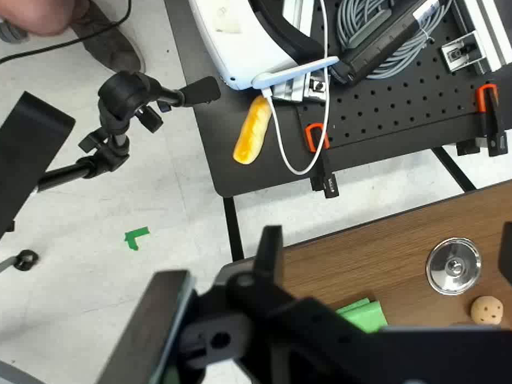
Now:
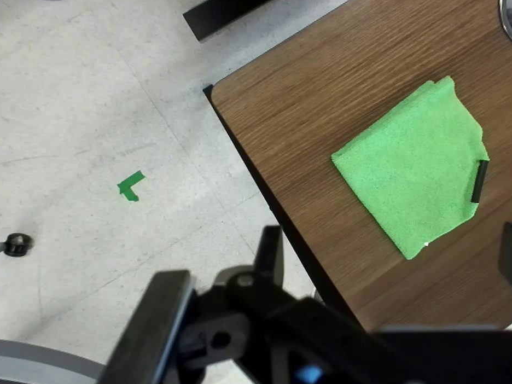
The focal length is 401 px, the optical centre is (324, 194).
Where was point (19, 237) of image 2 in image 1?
[31, 255]
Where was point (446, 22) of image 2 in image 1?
[388, 264]
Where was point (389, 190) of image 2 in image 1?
hidden
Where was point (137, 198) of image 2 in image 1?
[136, 248]
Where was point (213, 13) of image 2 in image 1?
hidden
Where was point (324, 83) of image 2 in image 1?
[295, 283]
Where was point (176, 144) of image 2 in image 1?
[185, 214]
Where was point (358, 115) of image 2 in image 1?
hidden
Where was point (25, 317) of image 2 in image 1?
[8, 321]
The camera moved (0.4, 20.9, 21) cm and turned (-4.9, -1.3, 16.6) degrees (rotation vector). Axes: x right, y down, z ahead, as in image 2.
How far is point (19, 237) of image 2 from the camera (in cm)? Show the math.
Same point in image 1: (31, 255)
Lens distortion: small
Corrected for the turn = (31, 255) rotated by (4.9, 1.3, -16.6) degrees = (73, 297)
Disparity in y = 297 − 237 = 60 px
Pixels from centre = 297 − 194 = 103 px
Depth = (focal length × move down − pixels from centre × move ahead) ÷ disparity = (401 × 20.9 − 103 × 21) ÷ 60 = (8380.9 − 2163) ÷ 60 = 6217.9 ÷ 60 = 103.6 cm
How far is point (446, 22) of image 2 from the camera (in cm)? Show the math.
Same point in image 1: (388, 264)
Lens distortion: small
Corrected for the turn = (388, 264) rotated by (4.9, 1.3, -16.6) degrees = (409, 207)
Disparity in y = 207 − 22 = 185 px
Pixels from centre = 207 − 194 = 13 px
Depth = (focal length × move down − pixels from centre × move ahead) ÷ disparity = (401 × 20.9 − 13 × 21) ÷ 185 = (8380.9 − 273) ÷ 185 = 8107.9 ÷ 185 = 43.8 cm
